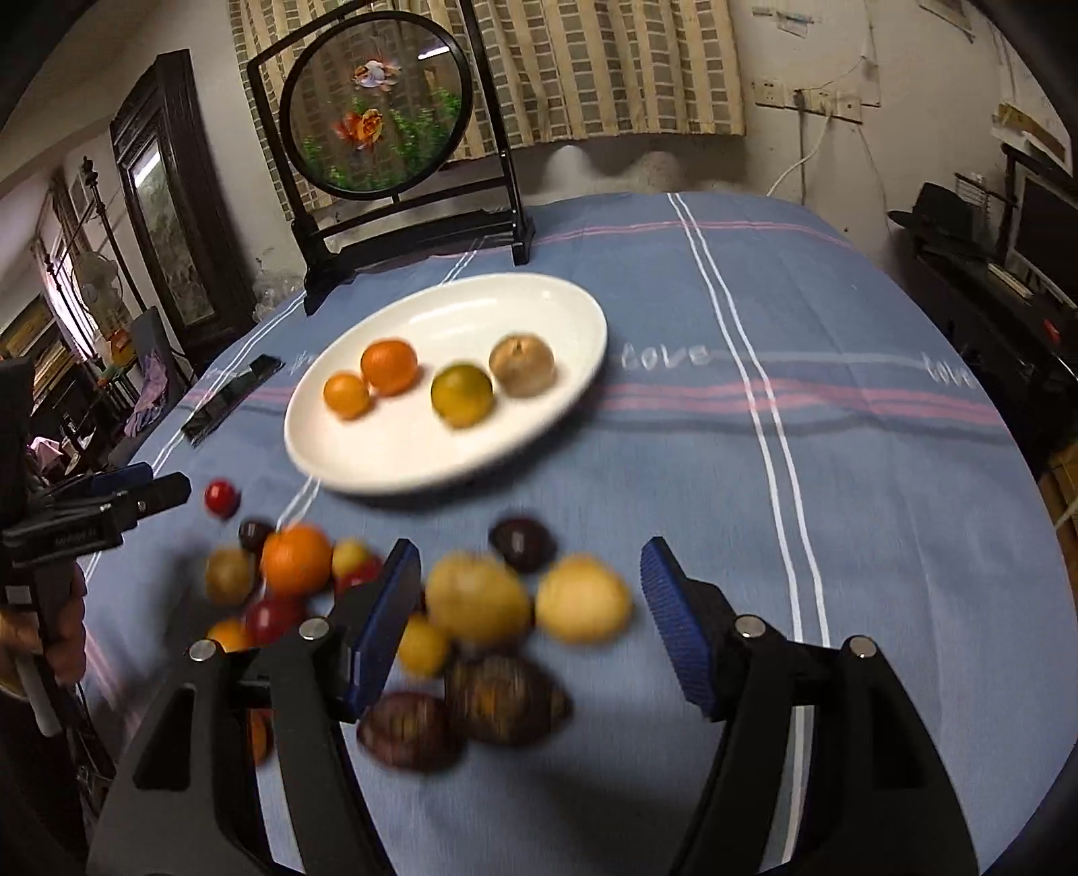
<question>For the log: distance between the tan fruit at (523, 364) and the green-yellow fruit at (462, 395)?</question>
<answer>1.7 in</answer>
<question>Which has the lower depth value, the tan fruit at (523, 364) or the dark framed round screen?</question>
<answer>the tan fruit</answer>
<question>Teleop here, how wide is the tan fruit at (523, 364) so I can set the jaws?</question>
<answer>1.6 in</answer>
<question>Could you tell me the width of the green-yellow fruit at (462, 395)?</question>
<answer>1.6 in</answer>
